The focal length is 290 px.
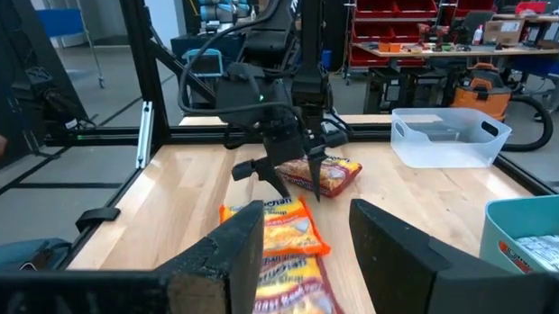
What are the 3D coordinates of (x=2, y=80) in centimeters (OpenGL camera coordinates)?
(-212.6, 58.7, -222.1)

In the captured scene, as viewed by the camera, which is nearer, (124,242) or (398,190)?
(124,242)

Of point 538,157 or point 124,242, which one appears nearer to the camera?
point 124,242

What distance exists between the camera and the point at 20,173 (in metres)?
2.15

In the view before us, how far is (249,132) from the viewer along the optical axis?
682mm

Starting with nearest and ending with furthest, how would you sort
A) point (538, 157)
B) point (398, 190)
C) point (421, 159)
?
point (398, 190), point (421, 159), point (538, 157)

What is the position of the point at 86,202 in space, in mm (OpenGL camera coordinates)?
(-1217, -290, -1816)

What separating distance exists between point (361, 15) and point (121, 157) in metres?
3.32

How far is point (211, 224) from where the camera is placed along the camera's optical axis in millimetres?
440

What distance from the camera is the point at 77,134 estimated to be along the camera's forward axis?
0.69 metres

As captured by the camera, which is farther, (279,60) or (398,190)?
(398,190)

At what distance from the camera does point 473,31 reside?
3.01m

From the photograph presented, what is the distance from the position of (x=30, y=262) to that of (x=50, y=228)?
166.4cm

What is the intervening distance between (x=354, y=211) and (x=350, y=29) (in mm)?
4314

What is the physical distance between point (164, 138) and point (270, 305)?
508 millimetres

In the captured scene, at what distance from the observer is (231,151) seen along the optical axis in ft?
2.14

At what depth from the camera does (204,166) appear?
593 millimetres

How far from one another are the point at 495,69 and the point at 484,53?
0.18 m

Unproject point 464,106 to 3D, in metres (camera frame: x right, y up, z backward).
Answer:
(1.658, 0.451, -2.609)

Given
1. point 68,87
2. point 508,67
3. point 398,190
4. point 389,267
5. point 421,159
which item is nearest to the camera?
point 389,267

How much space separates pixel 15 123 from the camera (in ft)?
7.59

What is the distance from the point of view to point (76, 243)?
408 millimetres

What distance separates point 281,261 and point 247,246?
0.912 ft
